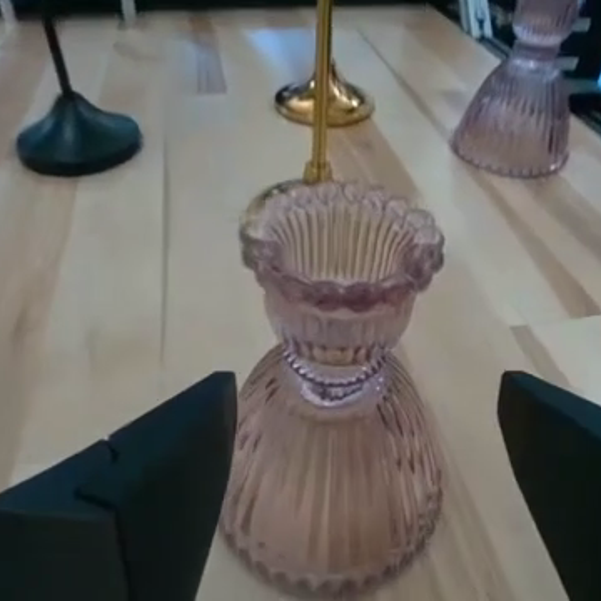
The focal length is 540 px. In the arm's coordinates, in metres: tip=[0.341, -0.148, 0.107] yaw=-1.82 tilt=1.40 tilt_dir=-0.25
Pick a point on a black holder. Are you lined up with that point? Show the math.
Black holder: at (82, 141)
Where the gripper would land, going straight down: (372, 400)
Error right in the picture ≈ -0.146 m
Error up in the picture ≈ 0.220 m
Picture right, in the arm's axes = (cos(yaw), sin(yaw)) = (cos(-1.82), sin(-1.82)) = (-0.247, -0.969)
Picture up, in the arm's axes = (-sin(yaw), cos(yaw)) = (0.969, -0.247)
Move = error right · picture right + error up · picture up = -0.146 · (-0.247, -0.969) + 0.220 · (0.969, -0.247) = (0.249, 0.087) m
Goal = tip + move = (0.341, -0.148) + (0.249, 0.087) = (0.590, -0.061) m
Distance to move = √(0.249² + 0.087²) = 0.264 m
Lined up (within 0.02 m)? 0.264 ≥ 0.02, so no
